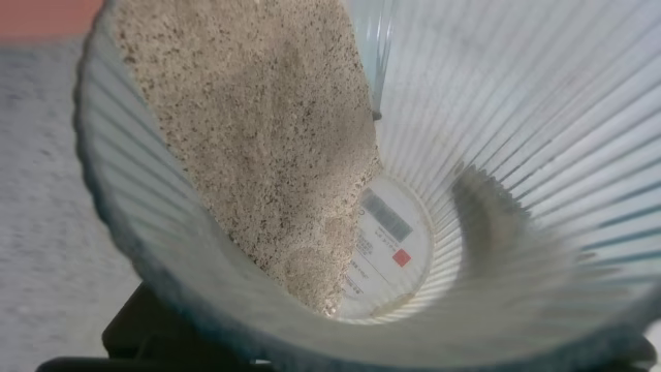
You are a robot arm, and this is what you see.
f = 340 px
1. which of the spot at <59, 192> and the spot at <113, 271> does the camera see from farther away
spot at <113, 271>
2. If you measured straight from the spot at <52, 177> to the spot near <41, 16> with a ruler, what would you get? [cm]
8.2
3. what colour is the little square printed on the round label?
red
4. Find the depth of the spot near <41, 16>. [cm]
14.2
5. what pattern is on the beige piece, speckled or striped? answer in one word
speckled
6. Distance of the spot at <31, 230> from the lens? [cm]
18.2
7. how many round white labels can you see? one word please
one
